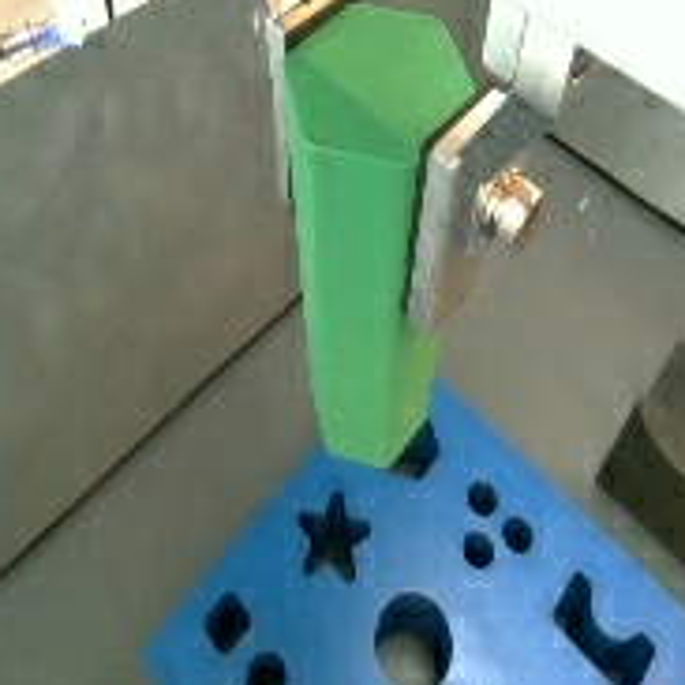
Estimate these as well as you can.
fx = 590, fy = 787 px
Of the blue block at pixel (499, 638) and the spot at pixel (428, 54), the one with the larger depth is the blue block at pixel (499, 638).
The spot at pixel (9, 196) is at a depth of 37 centimetres.
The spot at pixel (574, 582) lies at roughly 36 centimetres from the camera.
